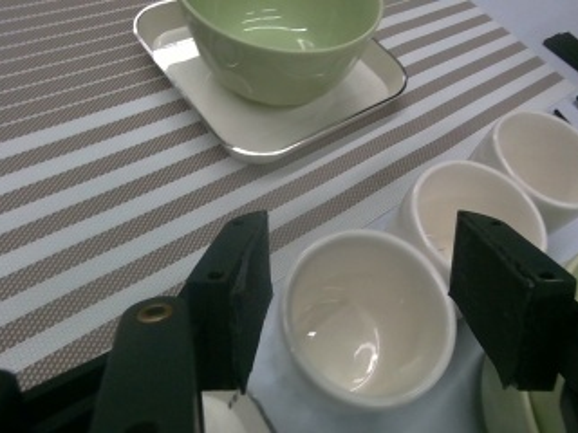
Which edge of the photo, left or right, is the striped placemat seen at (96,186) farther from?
right
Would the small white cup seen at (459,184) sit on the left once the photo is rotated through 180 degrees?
yes
